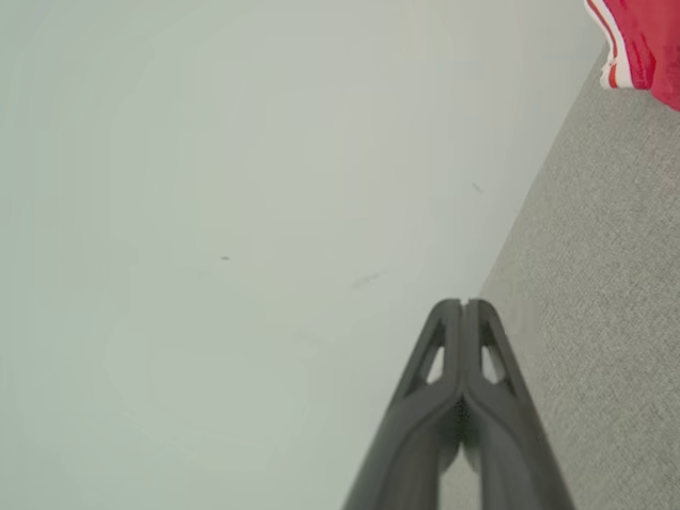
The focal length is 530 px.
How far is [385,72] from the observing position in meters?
0.575

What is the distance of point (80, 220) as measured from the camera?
2.251ft

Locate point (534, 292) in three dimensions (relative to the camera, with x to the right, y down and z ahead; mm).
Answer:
(144, 28, 378)

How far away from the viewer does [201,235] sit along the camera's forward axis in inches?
26.73

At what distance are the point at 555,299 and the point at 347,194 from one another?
351mm

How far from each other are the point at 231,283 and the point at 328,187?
17.8 centimetres

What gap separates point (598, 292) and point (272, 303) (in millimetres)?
500

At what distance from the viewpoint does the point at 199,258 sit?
69.3 centimetres

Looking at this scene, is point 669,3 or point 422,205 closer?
point 669,3

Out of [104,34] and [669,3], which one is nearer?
[669,3]

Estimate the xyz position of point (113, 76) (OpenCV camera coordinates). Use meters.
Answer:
(-0.226, -0.183, 0.618)

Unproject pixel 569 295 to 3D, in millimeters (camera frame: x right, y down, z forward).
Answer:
(140, 24, 306)

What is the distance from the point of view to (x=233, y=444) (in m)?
0.816

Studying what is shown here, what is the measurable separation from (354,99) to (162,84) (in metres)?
0.197

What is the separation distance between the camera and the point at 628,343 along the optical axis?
0.220 m

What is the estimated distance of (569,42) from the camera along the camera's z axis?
1.722 feet

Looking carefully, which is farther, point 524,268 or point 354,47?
point 354,47

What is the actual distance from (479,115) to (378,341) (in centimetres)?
32.4

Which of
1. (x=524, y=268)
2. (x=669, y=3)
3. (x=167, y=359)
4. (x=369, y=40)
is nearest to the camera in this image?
(x=669, y=3)

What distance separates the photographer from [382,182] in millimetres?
625

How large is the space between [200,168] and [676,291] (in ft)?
1.790

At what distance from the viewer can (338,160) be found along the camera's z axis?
2.045ft

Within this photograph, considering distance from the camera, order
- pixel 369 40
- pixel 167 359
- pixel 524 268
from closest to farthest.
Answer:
pixel 524 268
pixel 369 40
pixel 167 359
